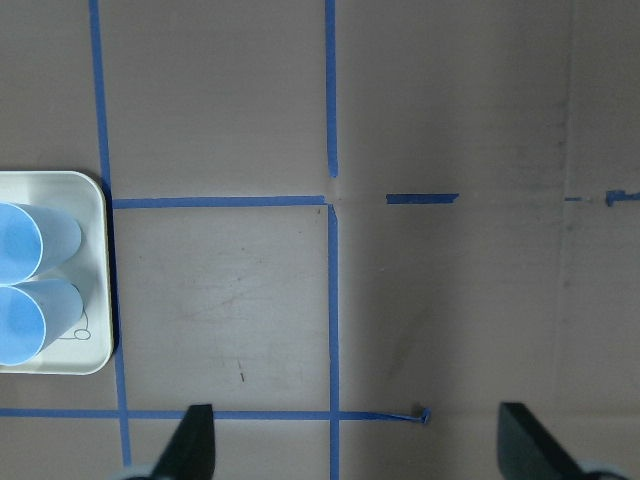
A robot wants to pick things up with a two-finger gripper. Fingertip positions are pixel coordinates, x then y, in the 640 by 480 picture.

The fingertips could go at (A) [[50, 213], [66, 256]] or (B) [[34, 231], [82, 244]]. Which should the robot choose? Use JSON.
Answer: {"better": "B", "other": "finger_hits_object"}

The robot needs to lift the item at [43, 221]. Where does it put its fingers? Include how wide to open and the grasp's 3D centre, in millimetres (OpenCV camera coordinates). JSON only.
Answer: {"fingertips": [[24, 191], [69, 272]], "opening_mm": 89, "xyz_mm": [-271, -7, 451]}

